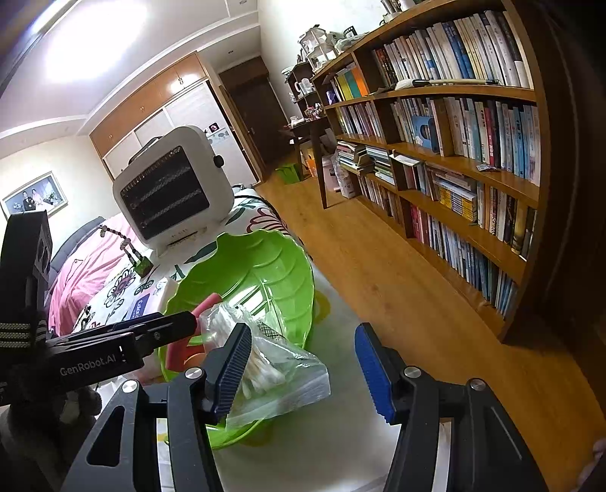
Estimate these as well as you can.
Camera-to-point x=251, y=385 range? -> 12.4 centimeters
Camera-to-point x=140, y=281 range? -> 43.8 centimeters
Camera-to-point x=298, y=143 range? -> 254.4 centimeters
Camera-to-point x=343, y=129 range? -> 151.2 centimeters
